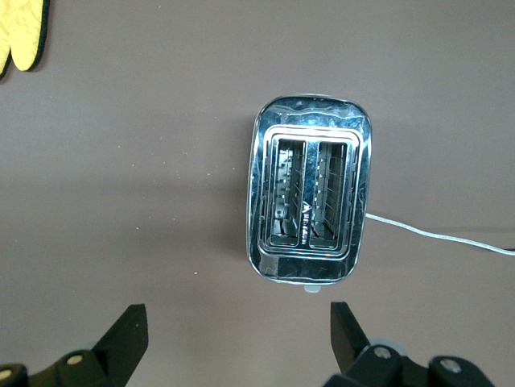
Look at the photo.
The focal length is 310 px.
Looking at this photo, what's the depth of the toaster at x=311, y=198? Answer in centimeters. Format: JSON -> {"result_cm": 40}
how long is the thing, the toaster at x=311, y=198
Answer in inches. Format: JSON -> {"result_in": 10}
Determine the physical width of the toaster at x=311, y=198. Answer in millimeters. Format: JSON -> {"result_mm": 153}
